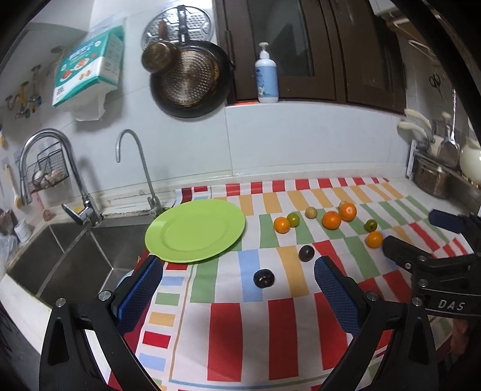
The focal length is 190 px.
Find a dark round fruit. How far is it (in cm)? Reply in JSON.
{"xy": [264, 278], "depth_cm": 24.6}
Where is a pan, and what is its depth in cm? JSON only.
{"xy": [197, 84], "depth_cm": 37.7}
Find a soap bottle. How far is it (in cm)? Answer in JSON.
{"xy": [266, 68], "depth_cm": 39.5}
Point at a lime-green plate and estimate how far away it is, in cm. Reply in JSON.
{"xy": [192, 231], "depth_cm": 38.7}
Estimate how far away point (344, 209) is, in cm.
35.7
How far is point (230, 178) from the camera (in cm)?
53.6
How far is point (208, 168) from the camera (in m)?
0.536
